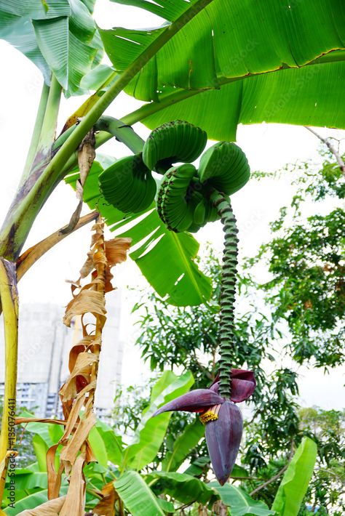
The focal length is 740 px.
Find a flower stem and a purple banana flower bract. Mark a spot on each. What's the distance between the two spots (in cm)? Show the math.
Flower stem: pixel (226, 290), depth: about 201.2 cm
Purple banana flower bract: pixel (218, 418), depth: about 196.1 cm
Difference across the image: about 33.9 cm
Depth difference = 201.2 - 196.1 = 5.1 cm
Straight-line distance = sqrt(difference across the image^2 + depth difference^2) = sqrt(33.9^2 + 5.1^2) = 34.3 cm
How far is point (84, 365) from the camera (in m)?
2.764
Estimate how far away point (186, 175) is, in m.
2.412
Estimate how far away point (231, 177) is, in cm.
250.0
